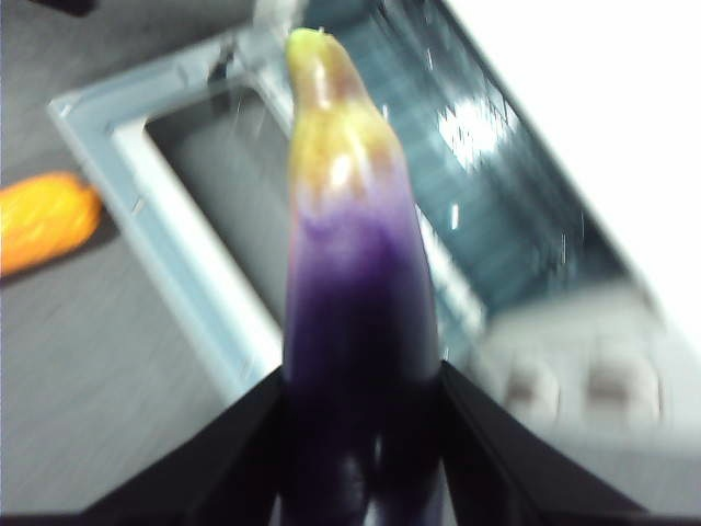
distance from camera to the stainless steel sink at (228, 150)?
~384 millimeters
